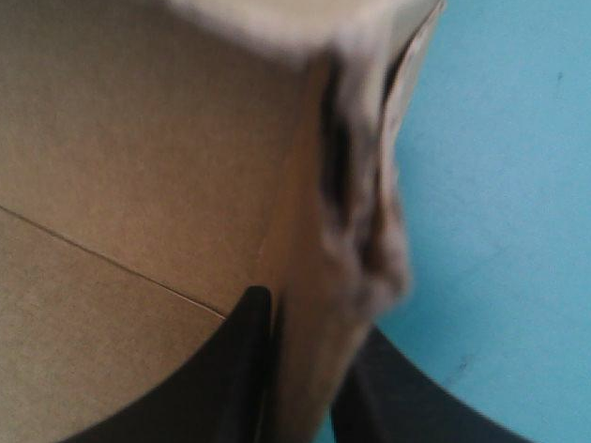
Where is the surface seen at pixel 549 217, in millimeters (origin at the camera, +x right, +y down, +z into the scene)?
(119, -2, 220)

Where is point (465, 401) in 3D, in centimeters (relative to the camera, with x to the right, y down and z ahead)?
(7.9, 8.3, 22.3)

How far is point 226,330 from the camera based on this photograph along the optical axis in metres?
0.095

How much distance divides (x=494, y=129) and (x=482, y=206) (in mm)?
38

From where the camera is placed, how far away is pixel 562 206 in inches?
8.62

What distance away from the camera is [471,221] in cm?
22.6

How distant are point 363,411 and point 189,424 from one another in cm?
2.5

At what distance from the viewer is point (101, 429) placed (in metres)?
0.063

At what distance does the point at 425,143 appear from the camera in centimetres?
23.3

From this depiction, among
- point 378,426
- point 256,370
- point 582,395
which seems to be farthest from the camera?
point 582,395

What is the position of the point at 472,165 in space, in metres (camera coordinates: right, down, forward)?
(0.087, -0.027, 0.228)

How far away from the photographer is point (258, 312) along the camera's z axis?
103mm

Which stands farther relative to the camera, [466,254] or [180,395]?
[466,254]

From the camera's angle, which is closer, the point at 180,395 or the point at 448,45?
the point at 180,395

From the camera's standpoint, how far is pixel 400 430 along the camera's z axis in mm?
64

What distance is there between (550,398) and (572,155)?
0.366ft

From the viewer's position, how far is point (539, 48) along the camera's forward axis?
22.5 centimetres

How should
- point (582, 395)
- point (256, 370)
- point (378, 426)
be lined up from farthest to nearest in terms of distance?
point (582, 395) > point (256, 370) > point (378, 426)

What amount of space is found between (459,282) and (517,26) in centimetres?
12.9

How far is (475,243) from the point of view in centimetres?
22.5

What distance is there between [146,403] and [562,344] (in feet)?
0.673

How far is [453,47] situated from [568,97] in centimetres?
5.9
